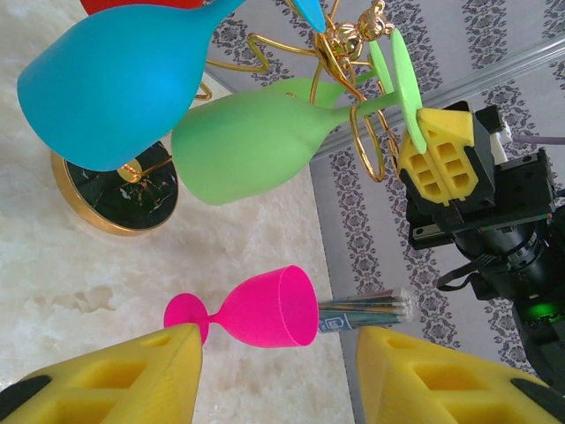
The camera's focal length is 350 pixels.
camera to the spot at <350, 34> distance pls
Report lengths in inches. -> Looking through the camera, the spot at <350, 34> is about 10.4 in away.
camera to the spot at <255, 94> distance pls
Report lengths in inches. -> Looking through the camera, the spot at <255, 94> is about 10.0 in away.
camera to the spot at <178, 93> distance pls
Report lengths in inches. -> Looking through the camera, the spot at <178, 93> is about 7.9 in away.
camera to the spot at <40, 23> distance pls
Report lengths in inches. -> Looking through the camera, the spot at <40, 23> is about 15.4 in away.
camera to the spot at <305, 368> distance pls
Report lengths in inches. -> Looking through the camera, the spot at <305, 368> is about 25.2 in away.
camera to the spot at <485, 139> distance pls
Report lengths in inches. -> Looking through the camera, the spot at <485, 139> is about 9.5 in away.
